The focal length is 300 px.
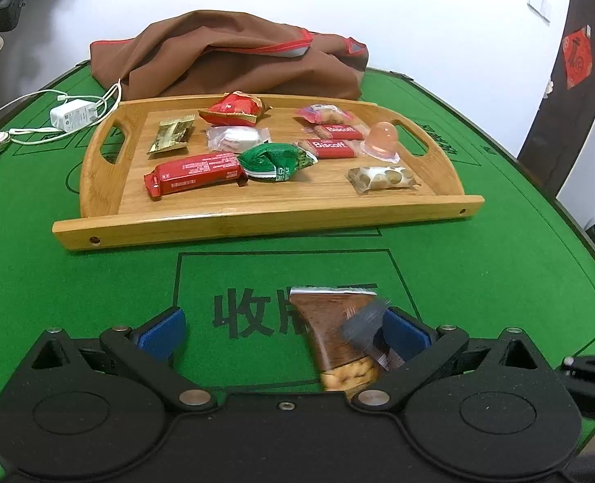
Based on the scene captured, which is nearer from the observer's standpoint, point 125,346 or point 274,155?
point 125,346

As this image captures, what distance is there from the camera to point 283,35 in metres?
0.378

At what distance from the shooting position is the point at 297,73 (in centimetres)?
37.1

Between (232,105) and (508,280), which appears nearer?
(508,280)

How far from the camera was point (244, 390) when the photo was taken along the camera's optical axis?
0.141 meters

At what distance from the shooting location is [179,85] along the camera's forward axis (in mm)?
340

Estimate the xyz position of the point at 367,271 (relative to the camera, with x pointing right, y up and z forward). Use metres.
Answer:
(0.050, -0.021, 0.214)

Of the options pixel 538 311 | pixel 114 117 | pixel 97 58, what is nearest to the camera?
pixel 538 311

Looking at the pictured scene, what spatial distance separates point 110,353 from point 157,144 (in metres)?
0.236

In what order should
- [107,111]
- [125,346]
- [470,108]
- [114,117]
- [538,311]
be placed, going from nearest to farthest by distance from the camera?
[125,346] → [538,311] → [114,117] → [107,111] → [470,108]

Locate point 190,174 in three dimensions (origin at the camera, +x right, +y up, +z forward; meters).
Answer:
(-0.082, 0.052, 0.222)

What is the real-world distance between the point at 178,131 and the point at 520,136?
144.1 cm

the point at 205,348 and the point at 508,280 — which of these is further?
the point at 508,280

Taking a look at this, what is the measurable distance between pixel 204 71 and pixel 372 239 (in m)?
0.305

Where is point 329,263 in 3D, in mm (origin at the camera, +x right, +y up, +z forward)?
(22, -15, 214)

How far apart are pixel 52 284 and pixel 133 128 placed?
20.4cm

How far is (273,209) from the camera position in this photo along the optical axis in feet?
0.667

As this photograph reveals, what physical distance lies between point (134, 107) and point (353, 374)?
0.367 m

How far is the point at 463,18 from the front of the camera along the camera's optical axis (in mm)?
693

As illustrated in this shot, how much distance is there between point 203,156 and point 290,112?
0.622 ft

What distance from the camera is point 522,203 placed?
357 mm

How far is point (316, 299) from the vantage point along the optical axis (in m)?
0.163

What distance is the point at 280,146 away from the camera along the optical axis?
0.819ft
